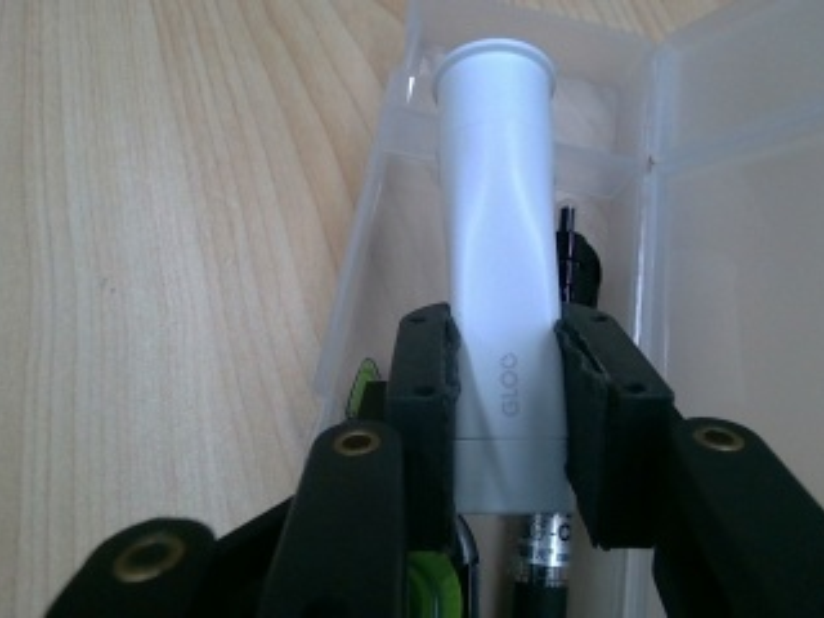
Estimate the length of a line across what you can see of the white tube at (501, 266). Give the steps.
Physical size: about 7.6 cm
Edges: (492, 39), (511, 510)
Size in pixels = sqrt((511 - 492)^2 + (510 - 39)^2) = 471 px
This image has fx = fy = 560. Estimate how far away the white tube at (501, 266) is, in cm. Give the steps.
Distance from the camera = focal length * physical size / size in pixels = 560 * 7.6 / 471 = 9.0 cm
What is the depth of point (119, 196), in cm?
14.7
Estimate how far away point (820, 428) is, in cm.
15.2
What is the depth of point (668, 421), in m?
0.067
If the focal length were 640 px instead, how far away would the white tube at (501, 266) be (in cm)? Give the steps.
Distance from the camera = focal length * physical size / size in pixels = 640 * 7.6 / 471 = 10.3 cm
